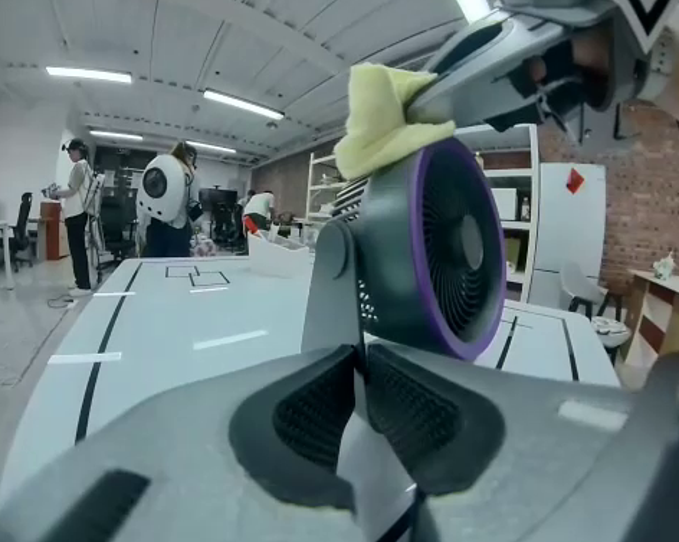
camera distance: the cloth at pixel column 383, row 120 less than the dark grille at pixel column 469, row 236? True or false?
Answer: true
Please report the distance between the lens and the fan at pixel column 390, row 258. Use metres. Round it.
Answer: 0.09 m
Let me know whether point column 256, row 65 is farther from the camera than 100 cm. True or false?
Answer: true
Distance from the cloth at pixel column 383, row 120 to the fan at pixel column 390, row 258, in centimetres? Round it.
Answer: 7 cm
